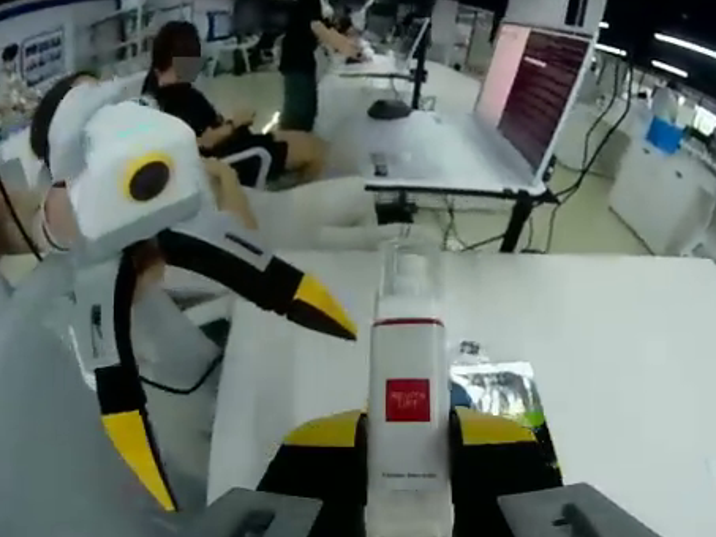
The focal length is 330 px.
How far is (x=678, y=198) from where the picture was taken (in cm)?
142.3

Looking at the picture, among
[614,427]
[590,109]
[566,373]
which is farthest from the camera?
[590,109]

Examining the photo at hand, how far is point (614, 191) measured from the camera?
7.104ft

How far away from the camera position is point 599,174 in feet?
8.815

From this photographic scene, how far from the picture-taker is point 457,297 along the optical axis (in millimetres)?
435

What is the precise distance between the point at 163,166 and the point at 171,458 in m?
0.275

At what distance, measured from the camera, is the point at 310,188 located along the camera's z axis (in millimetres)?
1075

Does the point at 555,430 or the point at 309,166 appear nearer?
the point at 555,430

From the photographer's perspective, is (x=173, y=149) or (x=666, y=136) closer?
(x=173, y=149)

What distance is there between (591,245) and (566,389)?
6.640 ft

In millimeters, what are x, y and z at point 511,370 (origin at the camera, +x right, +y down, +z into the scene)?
(172, 118, 342)

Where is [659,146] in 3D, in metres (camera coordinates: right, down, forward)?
(2.317, -0.991, 1.694)

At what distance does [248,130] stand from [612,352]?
148.9 cm

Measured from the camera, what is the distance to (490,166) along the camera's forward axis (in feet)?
1.512

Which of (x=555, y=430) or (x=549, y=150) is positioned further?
(x=549, y=150)

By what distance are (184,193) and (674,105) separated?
4.789 metres

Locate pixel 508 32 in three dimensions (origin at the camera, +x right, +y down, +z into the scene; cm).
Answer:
(27.1, -46.6, 48.5)

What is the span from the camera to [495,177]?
0.437 metres

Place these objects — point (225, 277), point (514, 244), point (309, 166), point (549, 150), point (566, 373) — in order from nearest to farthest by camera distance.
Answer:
point (225, 277)
point (566, 373)
point (549, 150)
point (514, 244)
point (309, 166)

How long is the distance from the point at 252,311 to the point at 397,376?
1.090ft

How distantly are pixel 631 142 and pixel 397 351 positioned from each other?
9.679 ft

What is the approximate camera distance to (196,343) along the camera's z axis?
33.0cm

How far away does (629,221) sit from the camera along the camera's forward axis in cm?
198.8
